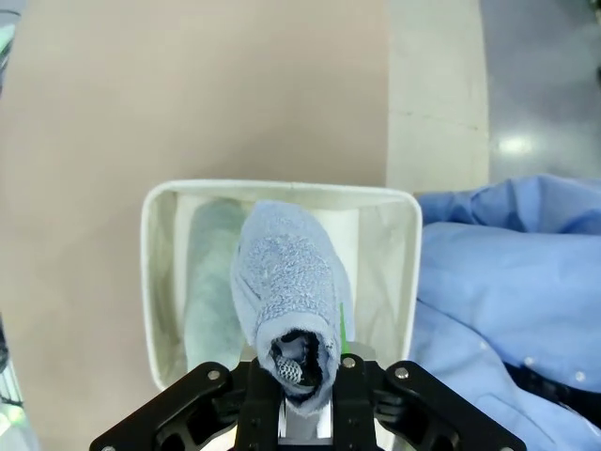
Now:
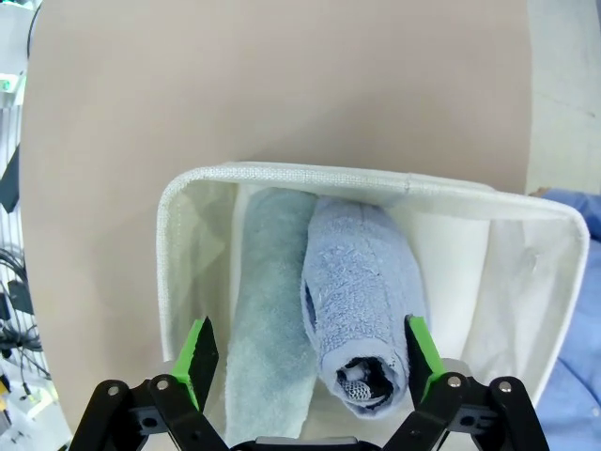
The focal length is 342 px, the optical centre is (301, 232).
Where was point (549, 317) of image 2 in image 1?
[405, 269]
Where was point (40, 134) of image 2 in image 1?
[13, 159]
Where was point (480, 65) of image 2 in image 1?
[350, 104]
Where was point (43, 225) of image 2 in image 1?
[14, 236]
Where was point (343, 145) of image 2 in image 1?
[251, 166]
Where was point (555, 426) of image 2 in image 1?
[449, 372]
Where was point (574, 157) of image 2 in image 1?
[461, 167]
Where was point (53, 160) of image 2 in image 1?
[26, 180]
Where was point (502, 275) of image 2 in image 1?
[372, 250]
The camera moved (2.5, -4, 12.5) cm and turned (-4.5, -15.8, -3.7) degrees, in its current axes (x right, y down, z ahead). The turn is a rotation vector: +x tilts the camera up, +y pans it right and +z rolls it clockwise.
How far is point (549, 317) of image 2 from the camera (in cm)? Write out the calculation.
In image 1: (405, 269)
Lens distortion: too large to triangulate
Depth by eye ≈ 20.8 cm
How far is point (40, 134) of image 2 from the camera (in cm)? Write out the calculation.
In image 1: (13, 159)
Lens distortion: too large to triangulate
Depth by eye ≈ 31.5 cm
